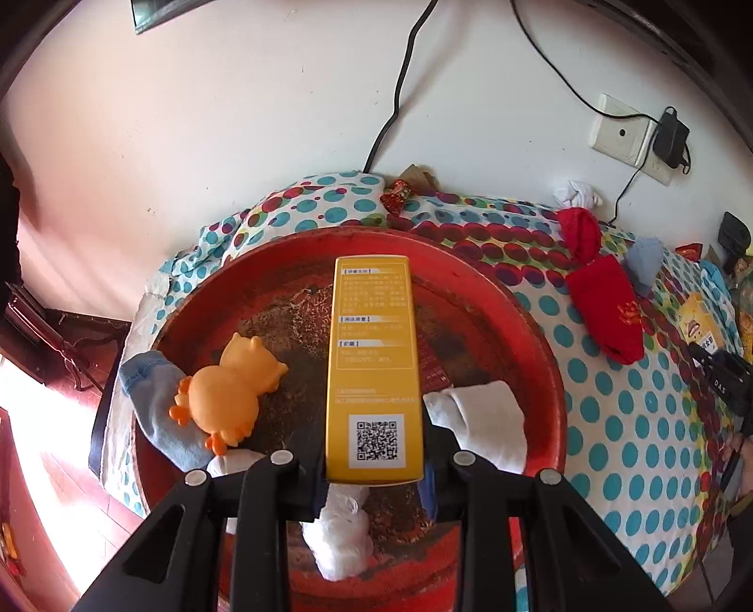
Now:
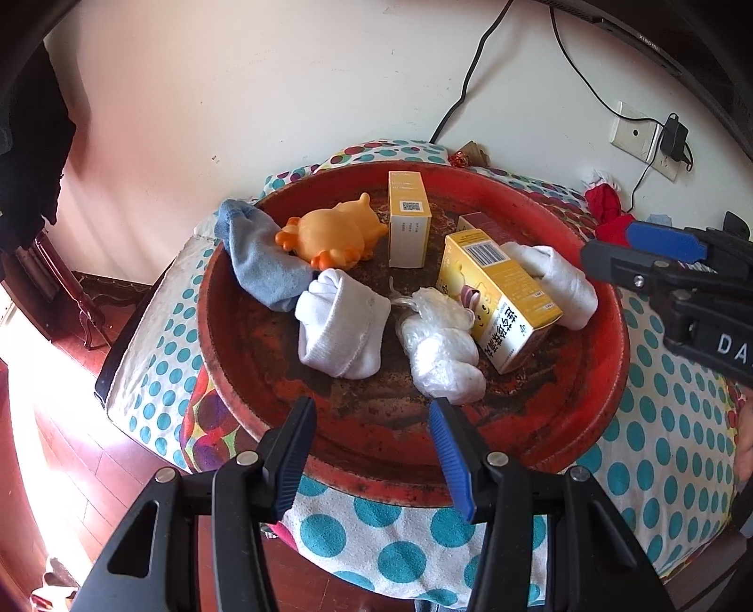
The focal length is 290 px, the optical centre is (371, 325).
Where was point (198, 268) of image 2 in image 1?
[153, 334]
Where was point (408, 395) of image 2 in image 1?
hidden
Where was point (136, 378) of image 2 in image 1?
[120, 455]
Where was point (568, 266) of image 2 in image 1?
[491, 422]
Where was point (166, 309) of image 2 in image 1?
hidden
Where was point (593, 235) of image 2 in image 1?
[563, 281]
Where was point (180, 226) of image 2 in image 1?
[136, 273]
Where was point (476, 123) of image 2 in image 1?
[417, 140]
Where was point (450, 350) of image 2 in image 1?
[329, 541]
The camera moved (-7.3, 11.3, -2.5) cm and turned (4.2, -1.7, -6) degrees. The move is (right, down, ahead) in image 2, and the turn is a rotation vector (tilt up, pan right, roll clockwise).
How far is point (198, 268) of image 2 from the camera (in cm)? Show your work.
Same point in image 1: (153, 334)
Lens distortion: too large to triangulate
Depth ≈ 46.7 cm
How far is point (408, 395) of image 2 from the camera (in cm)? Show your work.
Same point in image 1: hidden, so can't triangulate
Depth ≈ 16.7 cm
